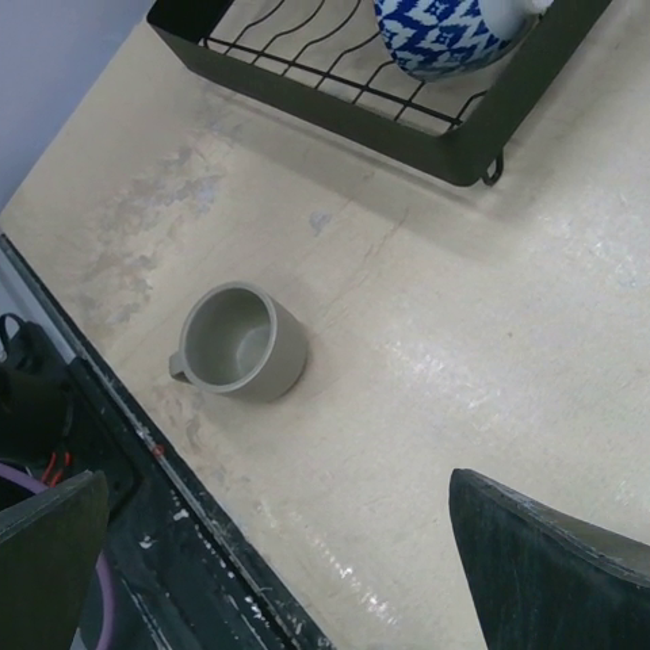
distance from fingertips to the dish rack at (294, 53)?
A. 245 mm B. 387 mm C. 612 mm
B. 387 mm
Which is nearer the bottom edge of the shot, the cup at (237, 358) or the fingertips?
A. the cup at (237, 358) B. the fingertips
B. the fingertips
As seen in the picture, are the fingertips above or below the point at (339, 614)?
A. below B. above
B. above
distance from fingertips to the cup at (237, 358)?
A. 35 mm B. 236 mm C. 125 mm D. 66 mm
B. 236 mm
